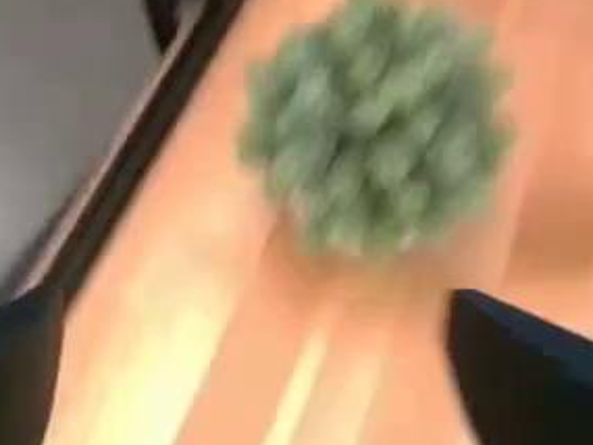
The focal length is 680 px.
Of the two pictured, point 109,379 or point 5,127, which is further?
point 5,127

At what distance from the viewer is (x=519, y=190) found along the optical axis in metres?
0.466

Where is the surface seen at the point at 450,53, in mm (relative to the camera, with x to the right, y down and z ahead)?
(76, -87, 358)

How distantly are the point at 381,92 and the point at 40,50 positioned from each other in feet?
5.647

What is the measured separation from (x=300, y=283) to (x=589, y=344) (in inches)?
13.62

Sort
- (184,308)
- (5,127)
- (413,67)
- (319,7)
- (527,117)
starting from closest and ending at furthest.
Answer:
(413,67)
(184,308)
(527,117)
(319,7)
(5,127)

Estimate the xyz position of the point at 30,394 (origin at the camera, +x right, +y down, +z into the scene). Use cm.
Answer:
(-3.5, 2.3, 8.5)

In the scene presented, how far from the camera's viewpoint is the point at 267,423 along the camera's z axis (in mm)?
390

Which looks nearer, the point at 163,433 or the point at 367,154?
the point at 367,154

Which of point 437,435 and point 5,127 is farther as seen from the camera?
point 5,127

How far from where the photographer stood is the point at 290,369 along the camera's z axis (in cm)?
40.6

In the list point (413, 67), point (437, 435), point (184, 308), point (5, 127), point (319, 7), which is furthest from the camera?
point (5, 127)

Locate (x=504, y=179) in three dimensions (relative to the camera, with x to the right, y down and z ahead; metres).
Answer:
(0.133, -0.028, 0.471)

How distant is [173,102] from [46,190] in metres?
1.194

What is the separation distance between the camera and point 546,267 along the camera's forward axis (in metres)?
0.437

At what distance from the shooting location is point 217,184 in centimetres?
47.4

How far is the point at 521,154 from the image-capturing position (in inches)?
18.90

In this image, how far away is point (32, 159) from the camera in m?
1.624

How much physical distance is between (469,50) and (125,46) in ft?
5.259

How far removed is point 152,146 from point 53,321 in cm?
40.2

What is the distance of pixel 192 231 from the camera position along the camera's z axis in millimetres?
455

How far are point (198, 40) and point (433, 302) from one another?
27.1 cm

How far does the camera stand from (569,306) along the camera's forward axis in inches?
16.68
